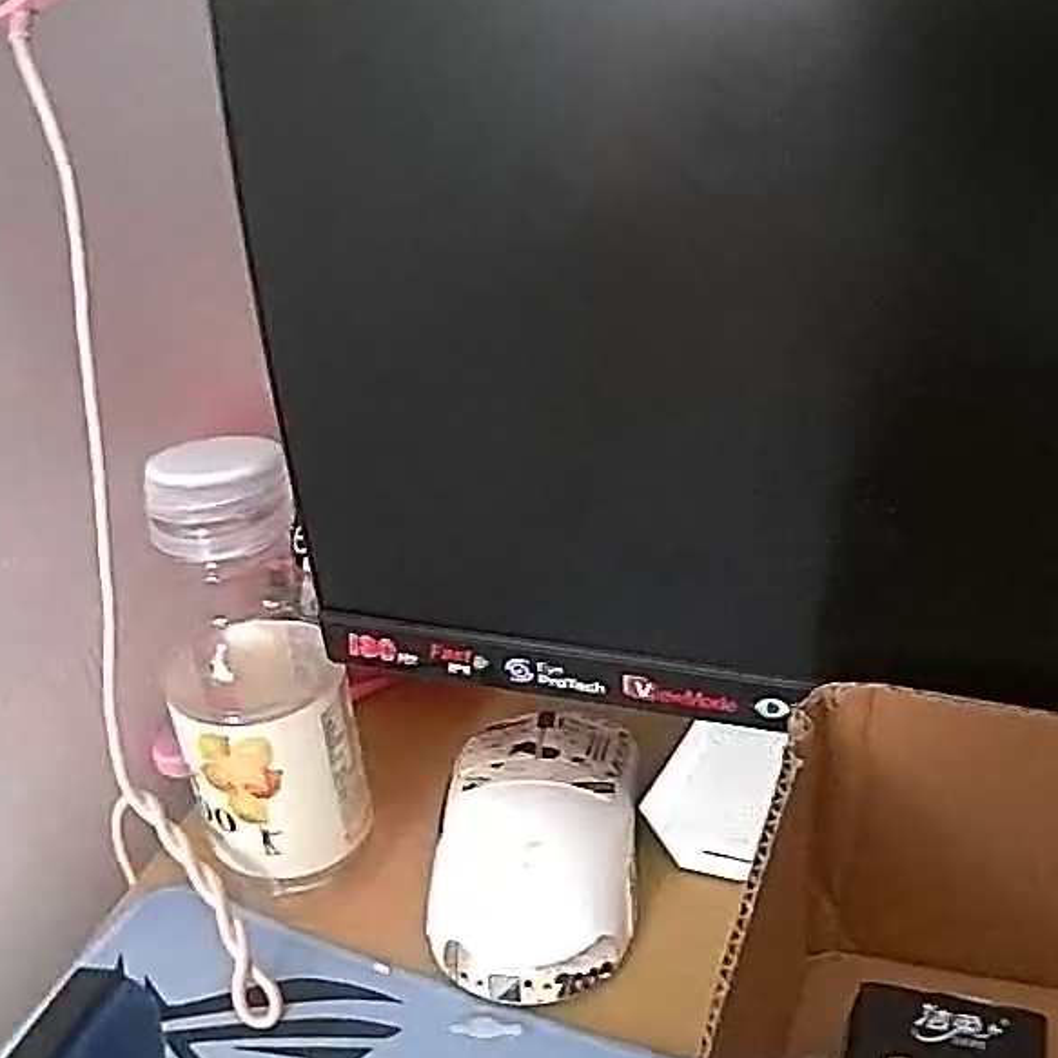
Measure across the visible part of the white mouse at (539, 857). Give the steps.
Real span ≈ 6.0 cm
Opposite edges: (435, 855), (631, 859)
Span in pixels = √((631 − 435)² + (859 − 855)²) = 196 px
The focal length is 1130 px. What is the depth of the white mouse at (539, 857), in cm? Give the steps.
Depth = focal length × real span / span in pixels = 1130 × 6.0 / 196 = 34.6 cm
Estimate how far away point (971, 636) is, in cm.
25.3
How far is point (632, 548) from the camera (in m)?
0.262
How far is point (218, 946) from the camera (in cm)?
33.2
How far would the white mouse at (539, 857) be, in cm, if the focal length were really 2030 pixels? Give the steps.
Depth = focal length × real span / span in pixels = 2030 × 6.0 / 196 = 62.1 cm
